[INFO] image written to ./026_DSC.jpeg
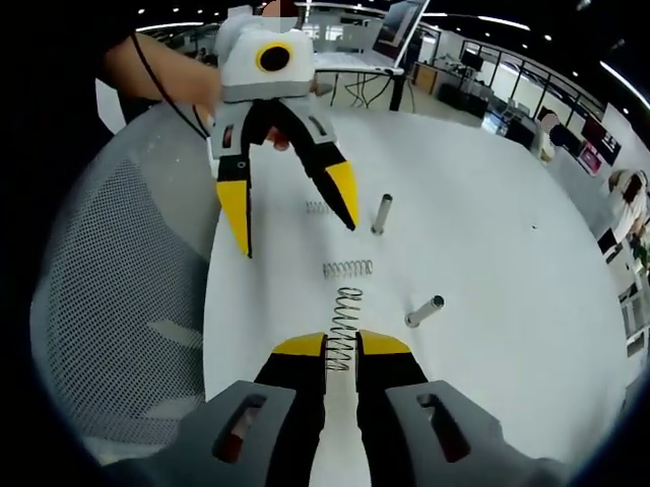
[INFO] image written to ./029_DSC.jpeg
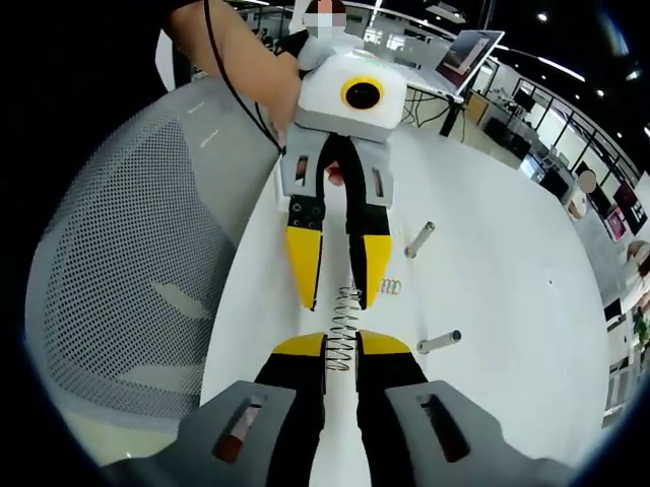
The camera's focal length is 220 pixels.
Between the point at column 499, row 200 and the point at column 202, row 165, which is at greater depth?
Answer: point at column 499, row 200
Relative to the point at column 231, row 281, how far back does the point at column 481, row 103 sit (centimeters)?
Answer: 305.2
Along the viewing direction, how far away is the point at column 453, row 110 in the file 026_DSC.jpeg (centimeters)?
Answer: 338.8
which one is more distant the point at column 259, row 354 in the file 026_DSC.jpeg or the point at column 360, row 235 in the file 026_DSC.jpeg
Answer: point at column 360, row 235 in the file 026_DSC.jpeg
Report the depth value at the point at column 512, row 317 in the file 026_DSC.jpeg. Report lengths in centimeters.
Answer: 20.5
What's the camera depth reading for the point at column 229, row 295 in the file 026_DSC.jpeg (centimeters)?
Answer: 20.3
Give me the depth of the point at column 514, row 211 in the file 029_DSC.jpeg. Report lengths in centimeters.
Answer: 40.2
